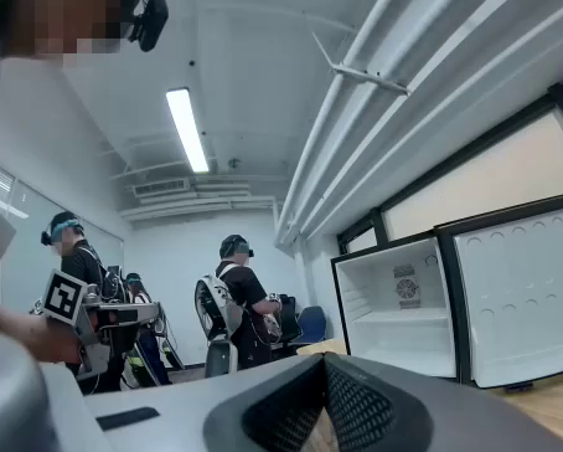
Q1. Ranking point (187, 200) and point (310, 308) by distance from the camera, which comes out farther?
A1. Point (187, 200).

Q2. is point (398, 247) further away than 3 ft from cam
A2. Nope.

Q3. What's the range from the camera to point (180, 337)?
A3. Approximately 9.1 ft.

